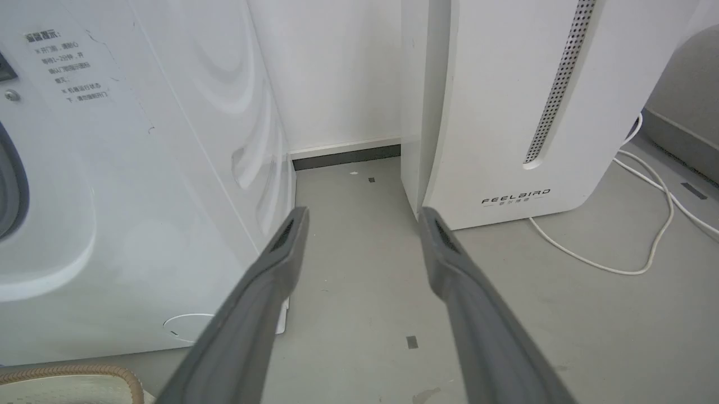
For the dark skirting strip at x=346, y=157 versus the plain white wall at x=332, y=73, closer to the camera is the plain white wall.
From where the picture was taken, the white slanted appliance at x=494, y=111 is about forty-one centimetres away.
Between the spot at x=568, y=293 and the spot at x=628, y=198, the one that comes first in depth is the spot at x=568, y=293.
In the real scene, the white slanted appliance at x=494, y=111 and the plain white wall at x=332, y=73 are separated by forty-four centimetres, point to point.
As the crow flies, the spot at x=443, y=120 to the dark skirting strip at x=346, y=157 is forty-eight centimetres.
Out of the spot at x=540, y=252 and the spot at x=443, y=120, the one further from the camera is the spot at x=540, y=252.
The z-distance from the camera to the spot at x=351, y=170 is eighty-five centimetres.
